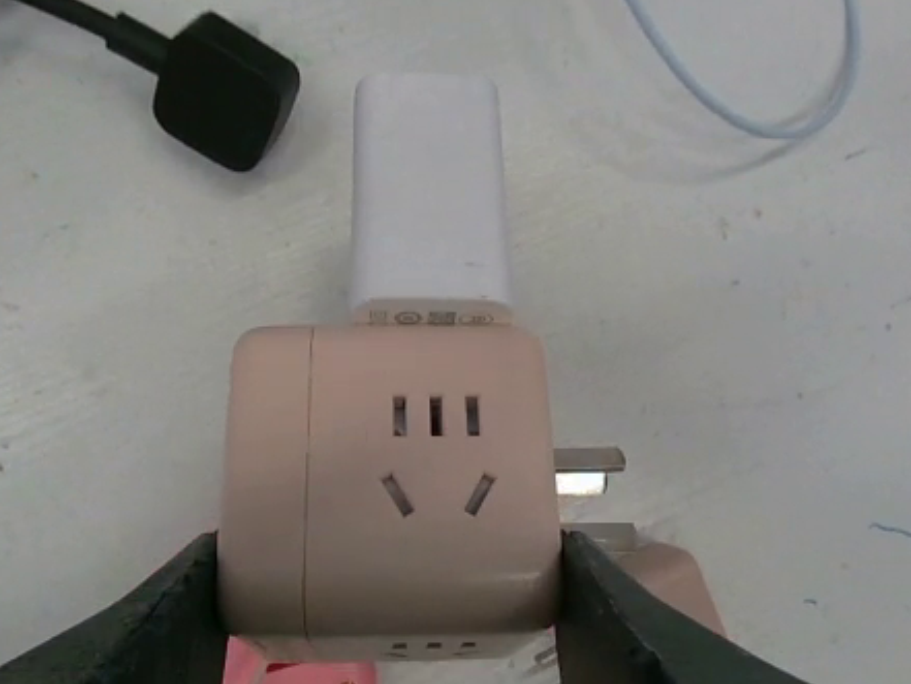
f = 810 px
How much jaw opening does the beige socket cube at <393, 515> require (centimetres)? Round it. 5
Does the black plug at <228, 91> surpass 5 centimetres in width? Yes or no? No
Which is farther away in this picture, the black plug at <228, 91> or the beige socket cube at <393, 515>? black plug
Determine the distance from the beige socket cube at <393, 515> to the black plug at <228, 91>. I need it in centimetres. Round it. 15
